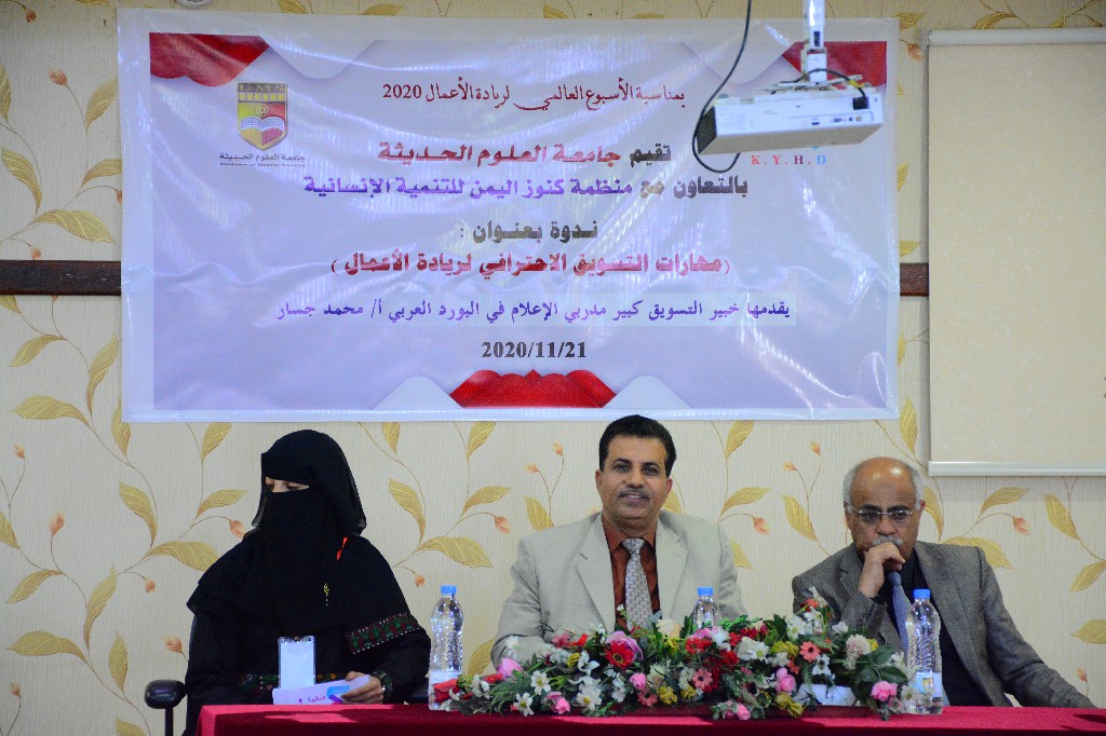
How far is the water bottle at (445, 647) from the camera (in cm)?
740.0
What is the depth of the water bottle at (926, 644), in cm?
727.0
